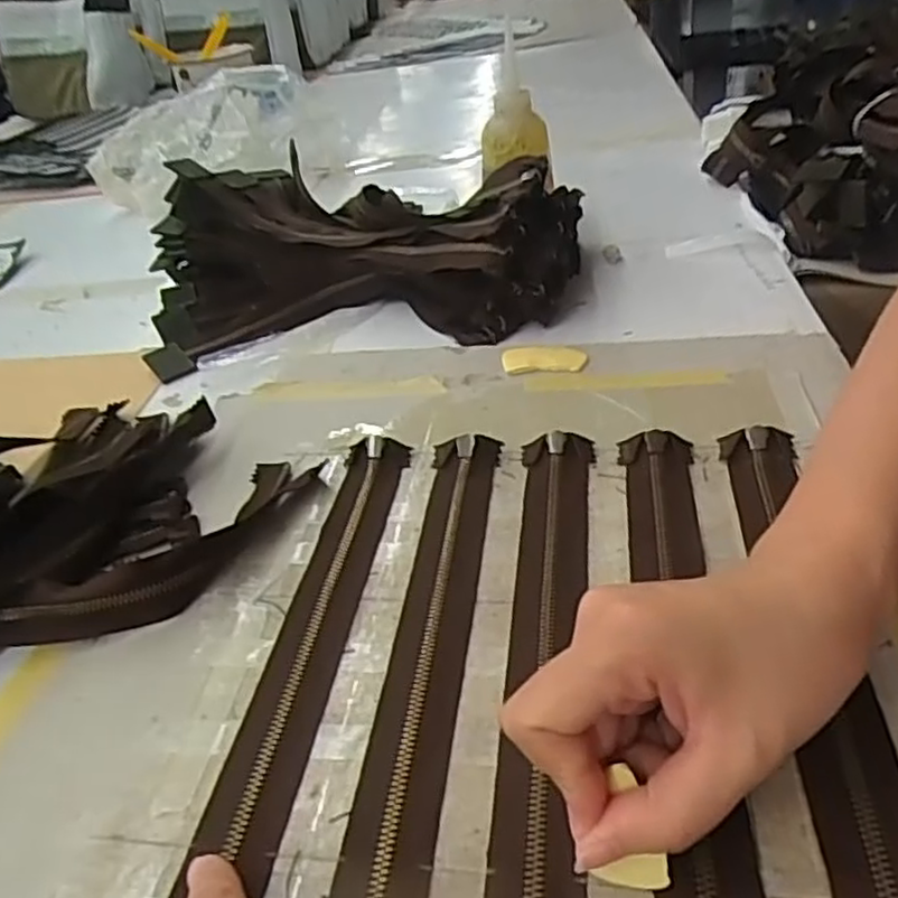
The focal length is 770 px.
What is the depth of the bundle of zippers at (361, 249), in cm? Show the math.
Edges: (151, 266), (582, 216)
Actual span ~ 35.2 cm
Span in pixels = sqrt((582 - 151)**2 + (266 - 216)**2) = 434 px
Depth = focal length * actual span / span in pixels = 770 * 35.2 / 434 = 62.5 cm
